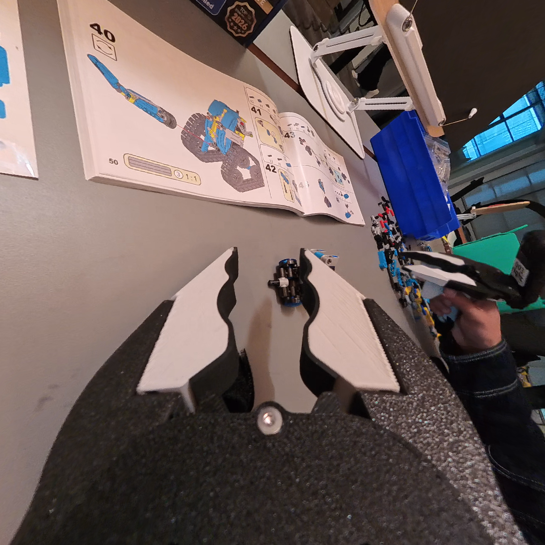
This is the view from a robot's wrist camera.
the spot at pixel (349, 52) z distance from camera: 185.3cm
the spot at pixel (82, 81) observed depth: 12.5cm
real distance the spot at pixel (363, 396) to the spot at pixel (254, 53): 36.6cm
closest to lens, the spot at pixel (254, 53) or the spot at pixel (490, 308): the spot at pixel (254, 53)
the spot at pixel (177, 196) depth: 15.0cm
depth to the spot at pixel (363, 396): 6.1cm
